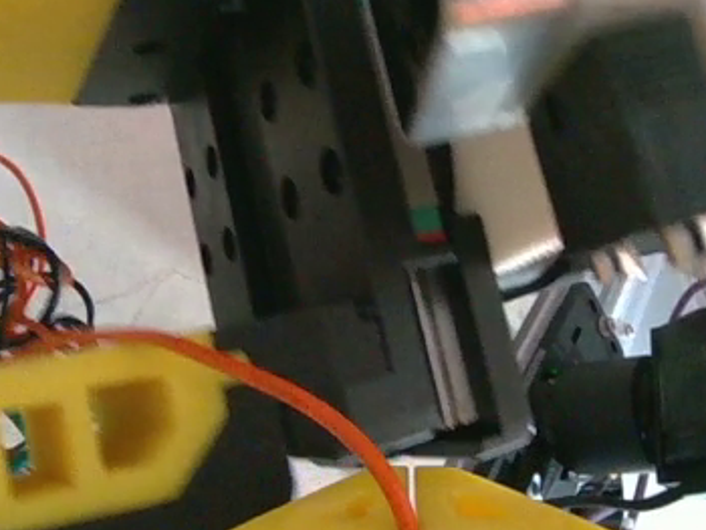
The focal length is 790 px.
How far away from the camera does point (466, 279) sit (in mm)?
112

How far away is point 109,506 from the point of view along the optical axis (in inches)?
3.78

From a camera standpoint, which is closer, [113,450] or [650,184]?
[650,184]

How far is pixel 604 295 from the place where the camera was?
1.799 ft

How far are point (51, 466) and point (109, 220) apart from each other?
19.2cm

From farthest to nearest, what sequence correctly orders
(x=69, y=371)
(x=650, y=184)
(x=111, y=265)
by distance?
(x=111, y=265) → (x=69, y=371) → (x=650, y=184)

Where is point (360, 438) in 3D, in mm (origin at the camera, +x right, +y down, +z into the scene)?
(1, 19, 87)

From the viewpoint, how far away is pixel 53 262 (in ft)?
0.843

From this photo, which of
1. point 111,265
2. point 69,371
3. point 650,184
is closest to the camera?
point 650,184

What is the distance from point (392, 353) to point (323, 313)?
0.41 inches

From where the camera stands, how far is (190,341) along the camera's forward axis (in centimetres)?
9.8

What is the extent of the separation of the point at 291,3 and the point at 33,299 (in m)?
0.175

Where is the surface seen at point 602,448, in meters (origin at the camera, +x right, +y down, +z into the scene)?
(0.131, 0.096, 0.415)

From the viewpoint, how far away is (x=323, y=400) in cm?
10.0

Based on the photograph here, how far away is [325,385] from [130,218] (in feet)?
0.666

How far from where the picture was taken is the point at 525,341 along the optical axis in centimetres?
46.4

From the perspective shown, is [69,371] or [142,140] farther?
[142,140]

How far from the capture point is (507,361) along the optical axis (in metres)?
0.113

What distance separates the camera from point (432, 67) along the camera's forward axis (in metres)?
0.063

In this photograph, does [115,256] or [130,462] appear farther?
[115,256]

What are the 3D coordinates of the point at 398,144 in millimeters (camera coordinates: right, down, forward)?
(6, -17, 109)

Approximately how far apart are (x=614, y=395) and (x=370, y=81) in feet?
1.125

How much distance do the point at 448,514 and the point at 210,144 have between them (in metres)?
0.088
